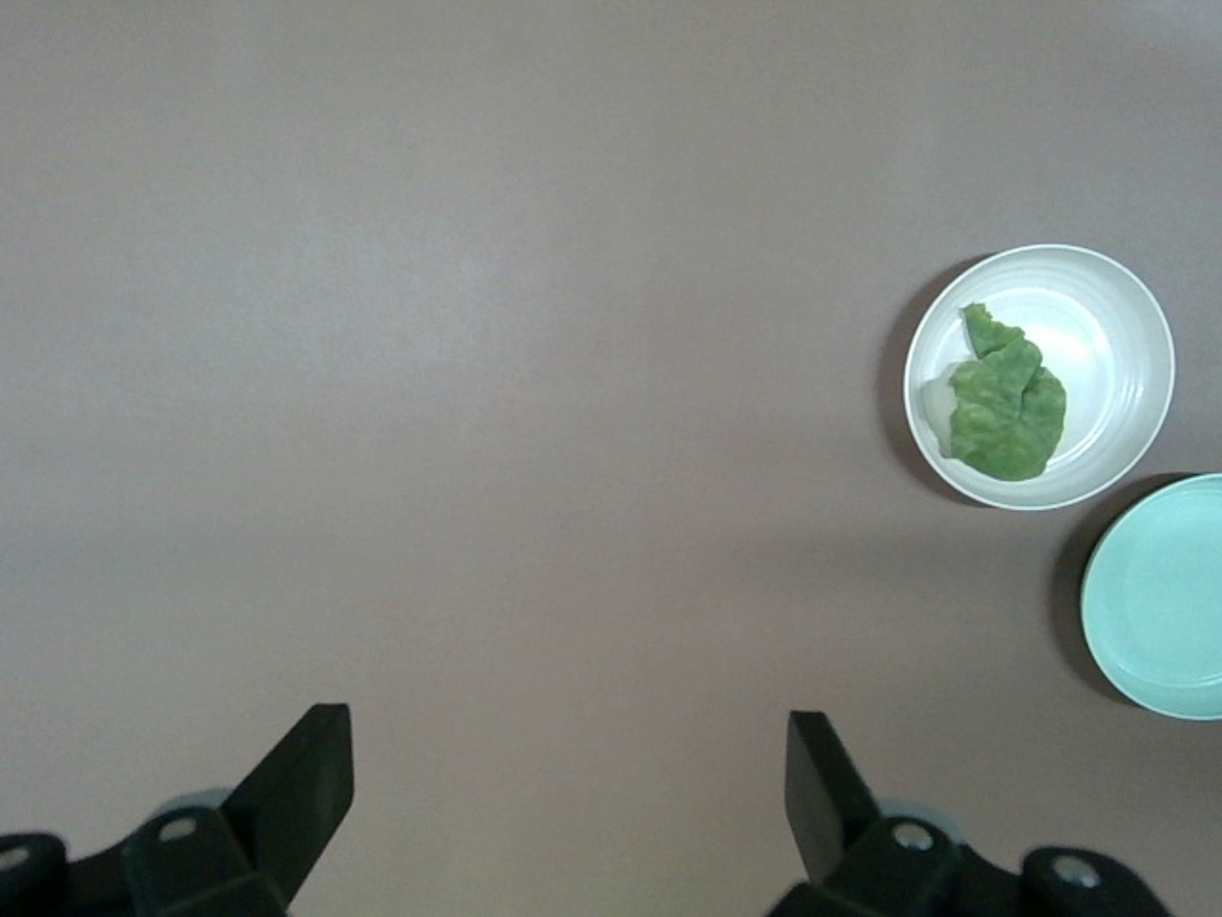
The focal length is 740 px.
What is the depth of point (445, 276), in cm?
58.0
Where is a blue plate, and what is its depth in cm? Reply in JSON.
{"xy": [1152, 587], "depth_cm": 58.1}
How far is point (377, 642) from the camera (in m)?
0.625
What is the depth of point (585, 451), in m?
0.595
